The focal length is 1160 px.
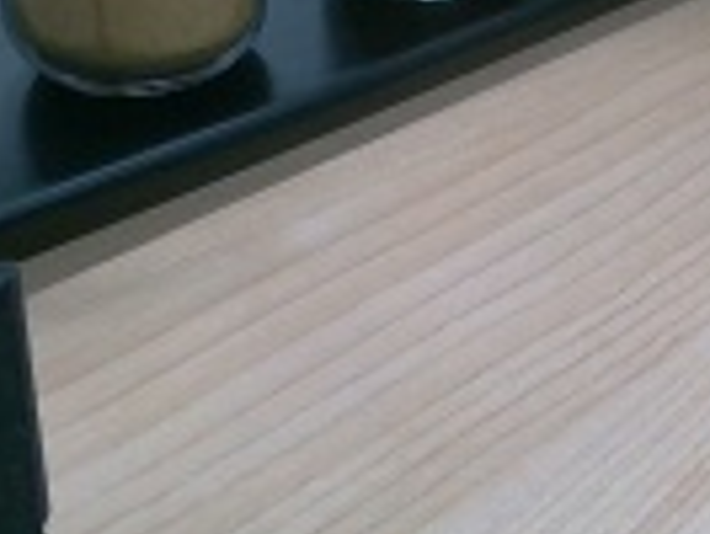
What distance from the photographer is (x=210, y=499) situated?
208 millimetres

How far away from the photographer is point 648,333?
0.782 feet

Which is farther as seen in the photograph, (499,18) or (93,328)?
(499,18)

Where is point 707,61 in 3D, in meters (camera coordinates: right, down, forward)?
(0.105, -0.061, 0.333)

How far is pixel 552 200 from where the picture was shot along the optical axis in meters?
0.28

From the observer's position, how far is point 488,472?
0.689ft

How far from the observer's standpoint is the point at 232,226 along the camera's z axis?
27.2cm

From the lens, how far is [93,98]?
29.9 cm

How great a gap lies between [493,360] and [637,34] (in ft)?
0.51

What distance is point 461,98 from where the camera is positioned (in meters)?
0.32

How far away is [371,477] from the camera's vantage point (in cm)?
21.0

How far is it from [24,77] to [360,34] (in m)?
0.09

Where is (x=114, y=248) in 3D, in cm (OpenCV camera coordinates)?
(-5.3, -0.4, 26.7)

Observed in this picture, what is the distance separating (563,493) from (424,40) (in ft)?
0.52

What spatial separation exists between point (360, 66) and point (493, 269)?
0.08 m

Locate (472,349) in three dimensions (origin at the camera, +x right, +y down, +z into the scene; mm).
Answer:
(25, 17, 236)

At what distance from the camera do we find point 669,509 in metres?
0.20

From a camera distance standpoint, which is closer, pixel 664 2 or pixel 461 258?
pixel 461 258

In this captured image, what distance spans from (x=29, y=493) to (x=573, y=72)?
263mm

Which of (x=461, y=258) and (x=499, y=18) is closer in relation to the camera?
(x=461, y=258)

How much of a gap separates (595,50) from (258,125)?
11.2 centimetres
